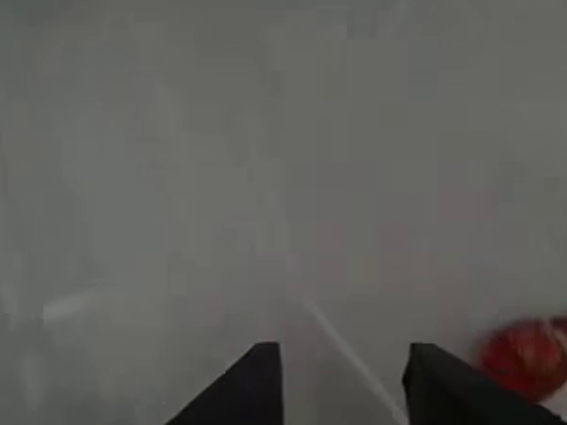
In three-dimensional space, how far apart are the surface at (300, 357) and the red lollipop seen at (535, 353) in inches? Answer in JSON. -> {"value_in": 2.1}
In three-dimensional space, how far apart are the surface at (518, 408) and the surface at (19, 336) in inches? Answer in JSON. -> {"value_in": 4.5}
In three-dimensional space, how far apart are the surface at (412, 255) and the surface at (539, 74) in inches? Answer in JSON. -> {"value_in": 2.5}
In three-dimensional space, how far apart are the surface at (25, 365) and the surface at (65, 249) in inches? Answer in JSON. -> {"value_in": 1.1}
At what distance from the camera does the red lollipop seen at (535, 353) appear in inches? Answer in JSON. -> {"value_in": 5.3}
